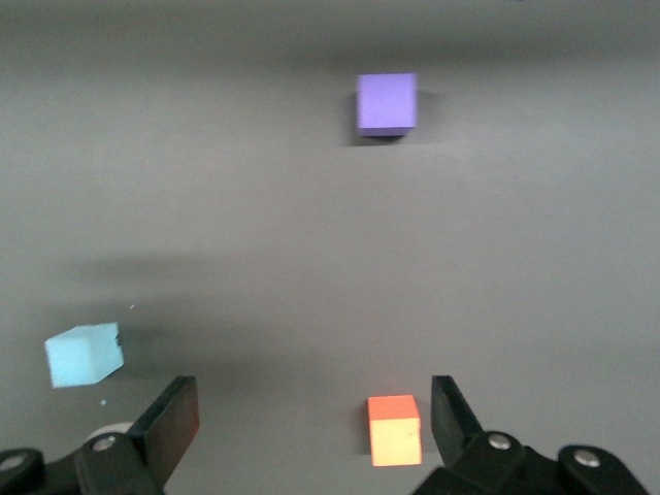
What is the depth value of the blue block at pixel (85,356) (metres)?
Depth: 0.504 metres.
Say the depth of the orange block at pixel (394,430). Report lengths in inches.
Looks like 19.9 inches.
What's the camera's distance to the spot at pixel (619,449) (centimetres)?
Close to 55.6 centimetres.
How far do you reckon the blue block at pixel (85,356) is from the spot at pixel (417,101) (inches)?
I get 21.1 inches.
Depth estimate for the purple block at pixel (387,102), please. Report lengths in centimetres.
Looks like 45.9 centimetres.
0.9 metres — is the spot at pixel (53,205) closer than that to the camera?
yes
